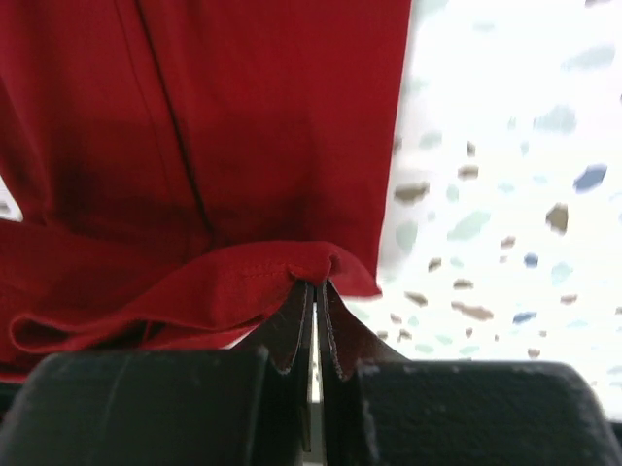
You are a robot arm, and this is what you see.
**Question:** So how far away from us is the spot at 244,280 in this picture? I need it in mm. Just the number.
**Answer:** 163

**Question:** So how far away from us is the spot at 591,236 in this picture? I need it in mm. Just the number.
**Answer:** 212

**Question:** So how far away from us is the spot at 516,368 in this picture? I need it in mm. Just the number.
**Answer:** 33

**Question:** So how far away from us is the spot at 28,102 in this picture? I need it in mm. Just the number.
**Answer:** 197

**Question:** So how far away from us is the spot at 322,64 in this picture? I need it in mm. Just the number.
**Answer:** 174

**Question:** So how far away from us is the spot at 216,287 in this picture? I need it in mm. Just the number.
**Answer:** 169

